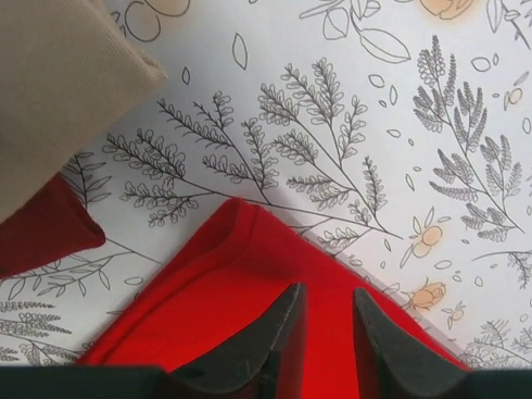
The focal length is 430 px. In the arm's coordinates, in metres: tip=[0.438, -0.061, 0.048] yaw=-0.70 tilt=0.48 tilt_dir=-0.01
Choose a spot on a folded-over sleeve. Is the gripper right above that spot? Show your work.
Folded-over sleeve: at (67, 74)
Going straight down, the gripper lands at: (301, 253)
Error right in the image ≈ -0.058 m
Error up in the image ≈ 0.078 m
Image right, in the arm's axes = (cos(yaw), sin(yaw)) = (cos(-0.70), sin(-0.70)) = (0.765, -0.644)
Image up, in the arm's axes = (-sin(yaw), cos(yaw)) = (0.644, 0.765)
Move = error right × image right + error up × image up = -0.058 × (0.765, -0.644) + 0.078 × (0.644, 0.765) = (0.006, 0.097) m
New position = tip + move = (0.438, -0.061) + (0.006, 0.097) = (0.444, 0.036) m
Length of the move = √(0.006² + 0.097²) = 0.097 m
Lined up (within 0.02 m)? 0.097 ≥ 0.02, so no
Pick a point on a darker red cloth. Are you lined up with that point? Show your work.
Darker red cloth: at (243, 257)
Going straight down, the gripper lands at: (301, 253)
Error right in the image ≈ -0.023 m
Error up in the image ≈ 0.003 m
Image right, in the arm's axes = (cos(yaw), sin(yaw)) = (cos(-0.70), sin(-0.70)) = (0.765, -0.644)
Image up, in the arm's axes = (-sin(yaw), cos(yaw)) = (0.644, 0.765)
Move = error right × image right + error up × image up = -0.023 × (0.765, -0.644) + 0.003 × (0.644, 0.765) = (-0.016, 0.017) m
New position = tip + move = (0.438, -0.061) + (-0.016, 0.017) = (0.422, -0.044) m
Length of the move = √((-0.016)² + 0.017²) = 0.023 m
Lined up (within 0.02 m)? 0.023 ≥ 0.02, so no
